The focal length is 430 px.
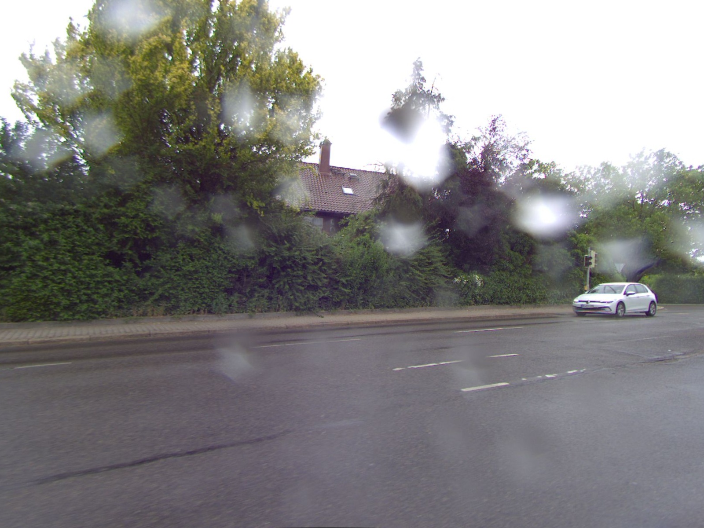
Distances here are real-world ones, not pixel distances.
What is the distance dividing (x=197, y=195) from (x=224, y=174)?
1.10 m

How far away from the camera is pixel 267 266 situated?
15472 mm

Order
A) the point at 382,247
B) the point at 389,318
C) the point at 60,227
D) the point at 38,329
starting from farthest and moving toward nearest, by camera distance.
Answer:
1. the point at 382,247
2. the point at 389,318
3. the point at 60,227
4. the point at 38,329

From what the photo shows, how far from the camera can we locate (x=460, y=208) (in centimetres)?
1967

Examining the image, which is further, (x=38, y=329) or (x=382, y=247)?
(x=382, y=247)

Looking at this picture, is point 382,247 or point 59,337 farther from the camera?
point 382,247

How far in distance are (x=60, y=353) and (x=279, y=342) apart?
6515mm

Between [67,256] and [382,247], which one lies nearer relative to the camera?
[67,256]

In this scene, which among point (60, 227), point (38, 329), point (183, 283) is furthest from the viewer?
point (183, 283)

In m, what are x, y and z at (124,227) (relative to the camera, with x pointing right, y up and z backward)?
(-6.62, 1.01, -12.28)

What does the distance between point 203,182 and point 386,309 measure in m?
8.25

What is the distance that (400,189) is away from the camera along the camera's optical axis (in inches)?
822

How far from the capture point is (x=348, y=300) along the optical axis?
16.6 meters

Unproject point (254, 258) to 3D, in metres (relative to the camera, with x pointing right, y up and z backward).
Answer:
(-3.39, 0.20, -14.82)

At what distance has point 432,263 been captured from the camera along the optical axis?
18736 mm

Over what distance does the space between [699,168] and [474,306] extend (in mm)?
33726

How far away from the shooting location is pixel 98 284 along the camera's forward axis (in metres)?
11.9

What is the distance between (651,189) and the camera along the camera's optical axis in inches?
1716

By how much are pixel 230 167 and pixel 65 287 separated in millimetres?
5687

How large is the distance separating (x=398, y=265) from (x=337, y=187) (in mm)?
12660

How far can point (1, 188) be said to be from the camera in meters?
11.0

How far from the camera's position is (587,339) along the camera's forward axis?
398 inches

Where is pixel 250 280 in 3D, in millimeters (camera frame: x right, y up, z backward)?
(-3537, -554, -14893)
